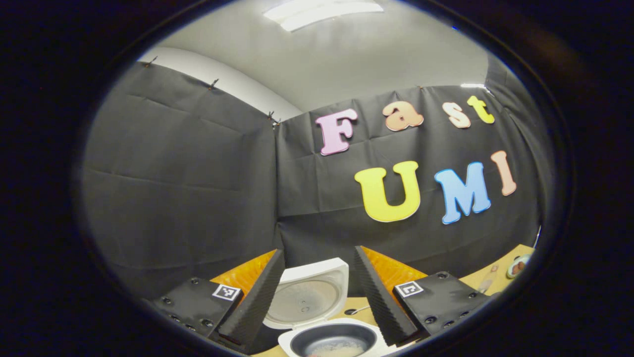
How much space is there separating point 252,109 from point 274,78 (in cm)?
151.5

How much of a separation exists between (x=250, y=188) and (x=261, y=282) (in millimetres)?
869

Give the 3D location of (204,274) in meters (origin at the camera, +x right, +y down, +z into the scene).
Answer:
(-0.507, 0.475, 0.437)

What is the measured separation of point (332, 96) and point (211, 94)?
7.795ft

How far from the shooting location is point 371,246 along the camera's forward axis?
707mm

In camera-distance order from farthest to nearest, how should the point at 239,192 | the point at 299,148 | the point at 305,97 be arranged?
the point at 305,97, the point at 299,148, the point at 239,192

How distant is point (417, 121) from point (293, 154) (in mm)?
862

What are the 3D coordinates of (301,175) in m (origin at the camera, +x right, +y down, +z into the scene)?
(-0.107, -0.034, 0.984)

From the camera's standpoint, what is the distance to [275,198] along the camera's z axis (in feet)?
3.32

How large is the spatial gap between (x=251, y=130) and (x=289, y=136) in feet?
0.94

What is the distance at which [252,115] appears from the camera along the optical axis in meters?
1.01

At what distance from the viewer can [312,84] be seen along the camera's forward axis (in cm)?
216.1

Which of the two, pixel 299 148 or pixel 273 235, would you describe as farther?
pixel 299 148

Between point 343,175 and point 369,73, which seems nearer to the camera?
point 343,175

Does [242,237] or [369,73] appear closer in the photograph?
[242,237]

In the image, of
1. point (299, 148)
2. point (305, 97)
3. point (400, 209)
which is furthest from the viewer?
point (305, 97)

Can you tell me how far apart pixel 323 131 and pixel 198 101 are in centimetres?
83.0

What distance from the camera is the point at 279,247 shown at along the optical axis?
0.88 meters

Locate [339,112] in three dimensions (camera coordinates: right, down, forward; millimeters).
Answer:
(146, -545, 1019)

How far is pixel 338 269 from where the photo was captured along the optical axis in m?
0.29

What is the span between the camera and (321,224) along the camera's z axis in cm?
83.4

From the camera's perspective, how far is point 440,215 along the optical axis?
60.9 centimetres

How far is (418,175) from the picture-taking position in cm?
70.9
